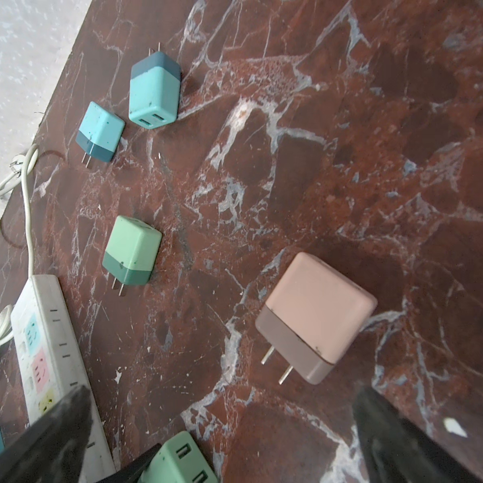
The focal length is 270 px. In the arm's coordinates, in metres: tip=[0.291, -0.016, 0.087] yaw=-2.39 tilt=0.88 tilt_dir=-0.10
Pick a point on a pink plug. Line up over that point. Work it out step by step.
Pink plug: pixel (314, 313)
Going straight down, the gripper lands at: (281, 364)
Gap right in the picture ≈ 0.018 m
Gap up in the picture ≈ 0.024 m
Picture right, in the arm's axes = (cos(yaw), sin(yaw)) = (cos(-2.39), sin(-2.39)) = (-0.731, -0.683)
Picture up, in the arm's axes = (-sin(yaw), cos(yaw)) = (0.683, -0.731)
Move = gap right × picture right + gap up × picture up = 0.018 × (-0.731, -0.683) + 0.024 × (0.683, -0.731) = (0.003, -0.030) m
New position = tip + move = (0.291, -0.016) + (0.003, -0.030) = (0.294, -0.046) m
Length of the move = √(0.003² + (-0.030)²) = 0.030 m
Lined up already (within 0.02 m)? 0.030 ≥ 0.02, so no
